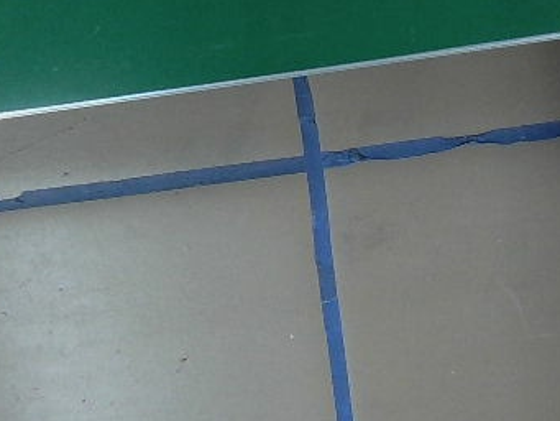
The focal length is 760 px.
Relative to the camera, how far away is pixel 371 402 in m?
0.47

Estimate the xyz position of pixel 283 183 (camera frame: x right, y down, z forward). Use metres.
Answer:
(0.002, -0.016, 0.455)

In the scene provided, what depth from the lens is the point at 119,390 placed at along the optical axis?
1.542ft

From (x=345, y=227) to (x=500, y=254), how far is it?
0.10 m

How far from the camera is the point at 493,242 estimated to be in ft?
1.50

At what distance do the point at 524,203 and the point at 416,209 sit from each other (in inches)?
2.55

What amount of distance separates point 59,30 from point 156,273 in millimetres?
156

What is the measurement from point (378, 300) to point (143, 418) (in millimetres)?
162

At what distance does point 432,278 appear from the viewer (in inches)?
18.08

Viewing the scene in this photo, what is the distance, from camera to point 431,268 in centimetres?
45.9

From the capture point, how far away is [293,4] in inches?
14.61

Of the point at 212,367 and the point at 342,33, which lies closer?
the point at 342,33

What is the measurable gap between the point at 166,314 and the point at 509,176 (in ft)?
0.73

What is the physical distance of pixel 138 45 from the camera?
0.37 meters

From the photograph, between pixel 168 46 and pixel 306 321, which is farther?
pixel 306 321

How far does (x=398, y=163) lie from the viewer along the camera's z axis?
0.45m

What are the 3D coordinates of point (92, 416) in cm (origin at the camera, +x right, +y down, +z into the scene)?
(-11.6, 12.8, 47.2)

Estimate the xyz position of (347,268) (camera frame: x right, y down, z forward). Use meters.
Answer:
(0.041, 0.035, 0.460)

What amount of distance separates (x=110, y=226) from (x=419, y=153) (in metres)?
0.19

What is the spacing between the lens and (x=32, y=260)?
1.516ft

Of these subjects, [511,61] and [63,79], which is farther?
[511,61]
